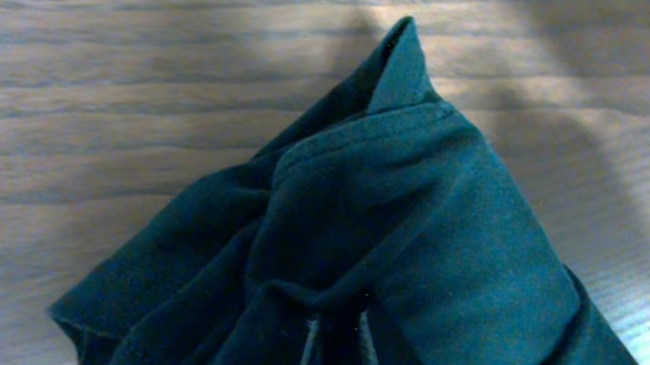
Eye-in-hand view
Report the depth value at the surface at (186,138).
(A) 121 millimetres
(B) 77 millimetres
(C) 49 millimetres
(A)
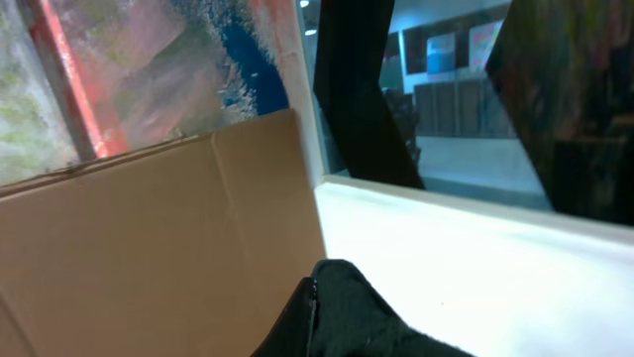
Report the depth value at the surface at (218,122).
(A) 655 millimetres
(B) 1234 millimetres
(A)
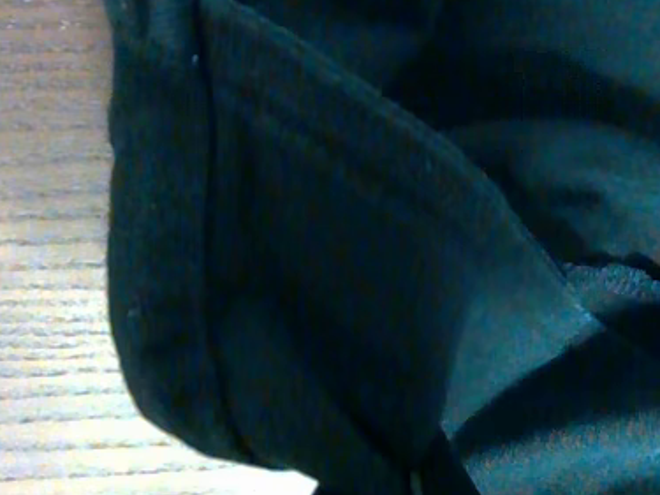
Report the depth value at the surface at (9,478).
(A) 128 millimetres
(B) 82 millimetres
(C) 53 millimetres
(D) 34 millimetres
(A)
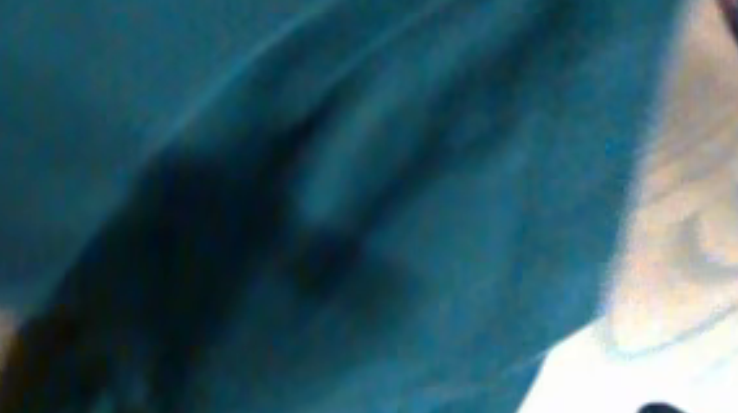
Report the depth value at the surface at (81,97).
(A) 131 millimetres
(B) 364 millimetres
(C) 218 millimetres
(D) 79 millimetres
(A)
